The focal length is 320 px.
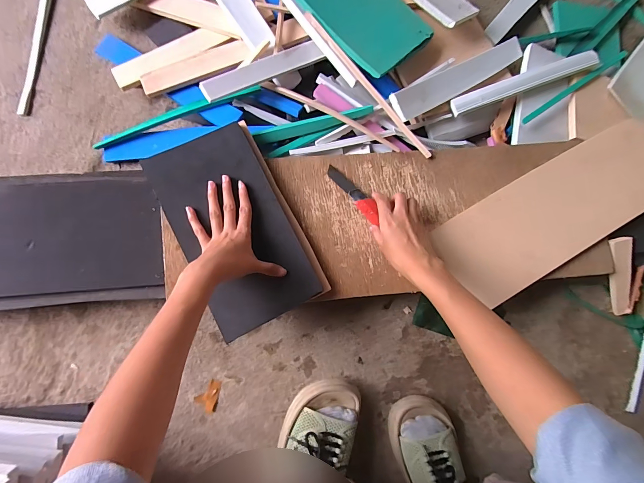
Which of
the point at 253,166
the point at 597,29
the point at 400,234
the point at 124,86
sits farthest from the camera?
the point at 597,29

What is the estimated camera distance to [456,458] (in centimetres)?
49.2

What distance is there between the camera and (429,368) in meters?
0.566

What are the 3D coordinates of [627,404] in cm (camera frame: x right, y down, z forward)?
(54.1, 28.8, 57.3)

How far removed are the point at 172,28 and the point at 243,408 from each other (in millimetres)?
664

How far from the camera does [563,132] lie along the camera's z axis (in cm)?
56.6

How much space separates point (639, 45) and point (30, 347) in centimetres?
121.7

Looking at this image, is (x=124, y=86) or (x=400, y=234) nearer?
(x=400, y=234)

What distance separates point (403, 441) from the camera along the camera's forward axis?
509 mm

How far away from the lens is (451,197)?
20.51 inches

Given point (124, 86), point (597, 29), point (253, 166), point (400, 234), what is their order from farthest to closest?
point (597, 29), point (124, 86), point (253, 166), point (400, 234)

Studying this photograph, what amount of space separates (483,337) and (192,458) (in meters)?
0.470

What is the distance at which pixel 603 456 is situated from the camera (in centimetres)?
22.9

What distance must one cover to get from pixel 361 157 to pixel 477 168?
0.190 m

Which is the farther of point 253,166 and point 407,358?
point 407,358

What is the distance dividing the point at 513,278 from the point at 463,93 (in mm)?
318

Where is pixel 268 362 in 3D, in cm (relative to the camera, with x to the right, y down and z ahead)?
(-8.8, 20.1, 53.4)

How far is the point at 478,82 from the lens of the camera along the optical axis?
55.7cm

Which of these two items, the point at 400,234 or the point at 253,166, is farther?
the point at 253,166

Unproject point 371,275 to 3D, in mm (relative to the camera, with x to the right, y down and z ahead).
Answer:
(77, 53, 498)

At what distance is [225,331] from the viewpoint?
0.438 metres

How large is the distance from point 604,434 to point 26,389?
71.4cm

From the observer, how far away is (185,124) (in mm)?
563
